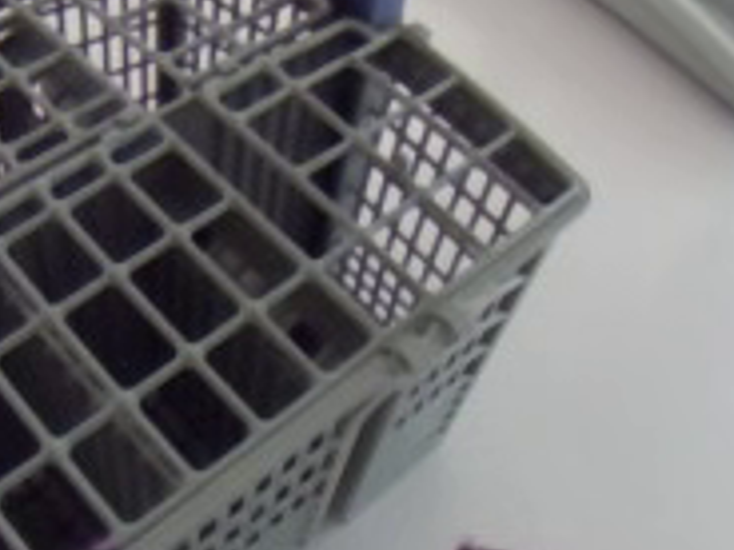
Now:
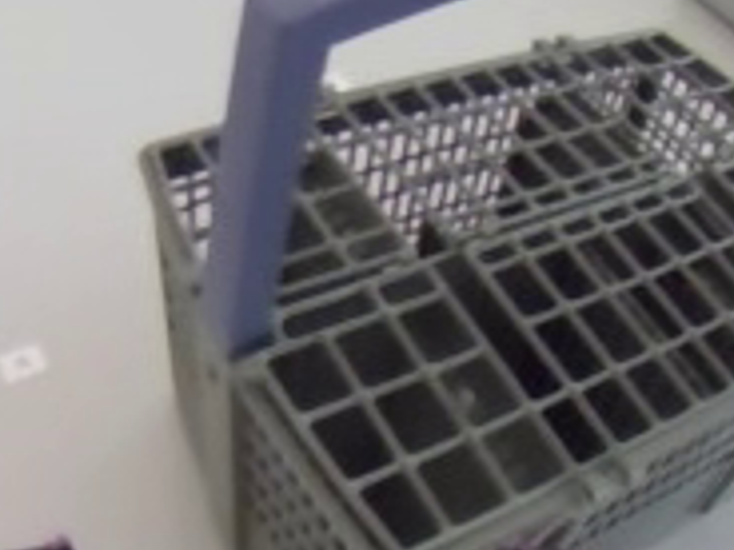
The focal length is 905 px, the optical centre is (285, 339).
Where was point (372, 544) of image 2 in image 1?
out of view
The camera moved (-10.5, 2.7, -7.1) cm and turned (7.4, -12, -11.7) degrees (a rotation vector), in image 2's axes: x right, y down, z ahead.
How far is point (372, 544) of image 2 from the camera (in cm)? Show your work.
In image 1: out of view, so can't triangulate
Estimated depth ≈ 18.4 cm
